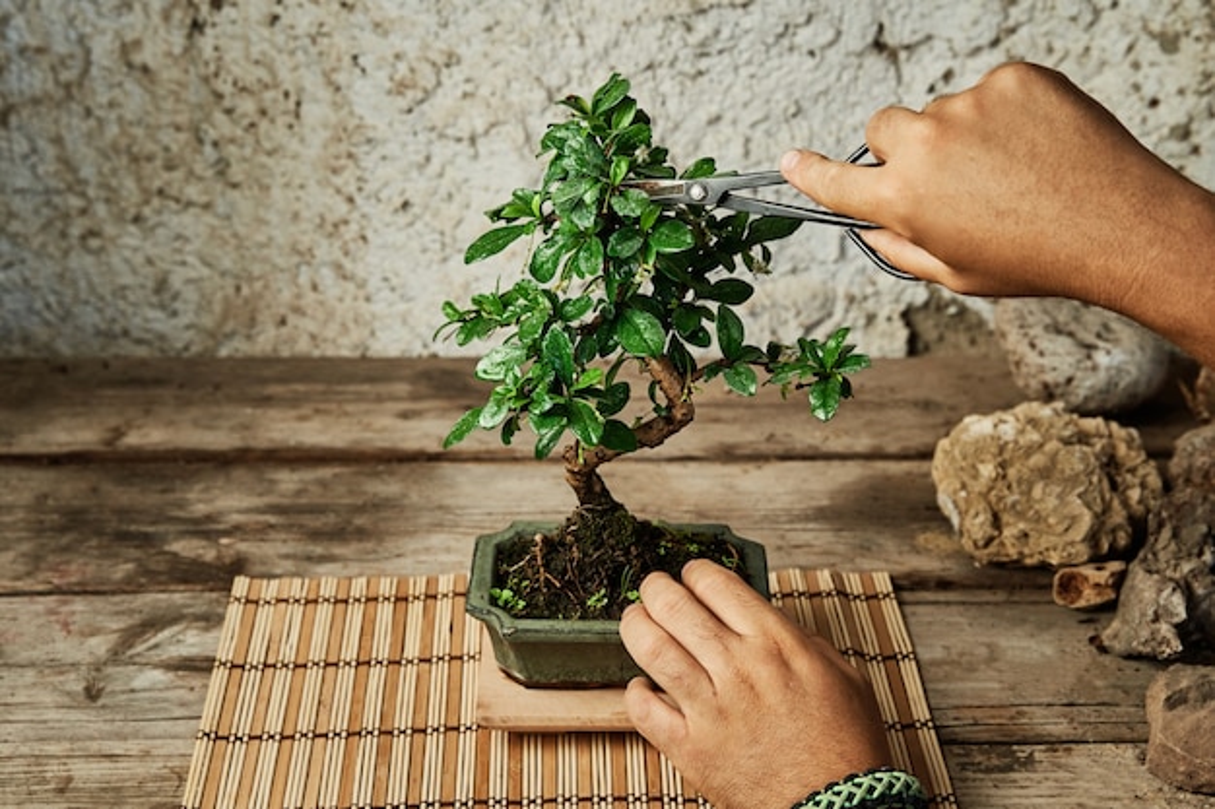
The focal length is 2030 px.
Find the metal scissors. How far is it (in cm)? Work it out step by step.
Position in the image: (765, 208)
Opposite edges: (625, 185), (913, 278)
Span in pixels = √((913 - 625)² + (278 - 185)²) = 303 px
True span ≈ 17.8 cm
Distance from the camera = focal length × true span / span in pixels = 2030 × 17.8 / 303 = 119.3 cm
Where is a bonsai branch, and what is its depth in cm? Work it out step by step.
Position in the image: (643, 433)
Opposite edges: (575, 493), (686, 381)
Span in pixels = √((686 - 575)² + (493 - 381)²) = 158 px
True span ≈ 10.2 cm
Distance from the camera = focal length × true span / span in pixels = 2030 × 10.2 / 158 = 131.1 cm
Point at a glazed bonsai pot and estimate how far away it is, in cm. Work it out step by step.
Position in the image: (567, 639)
Opposite edges: (490, 635), (765, 584)
Span in pixels = √((765 - 490)² + (635 - 584)²) = 280 px
True span ≈ 18.0 cm
Distance from the camera = focal length × true span / span in pixels = 2030 × 18.0 / 280 = 130.5 cm
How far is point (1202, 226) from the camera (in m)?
1.107
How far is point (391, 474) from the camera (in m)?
1.633
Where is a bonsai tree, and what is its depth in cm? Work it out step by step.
Position in the image: (620, 323)
Opposite edges: (592, 614), (627, 82)
Span in pixels = √((627 - 592)² + (614 - 82)²) = 533 px
True span ≈ 32.4 cm
Distance from the camera = focal length × true span / span in pixels = 2030 × 32.4 / 533 = 123.4 cm
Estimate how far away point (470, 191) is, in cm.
175.8
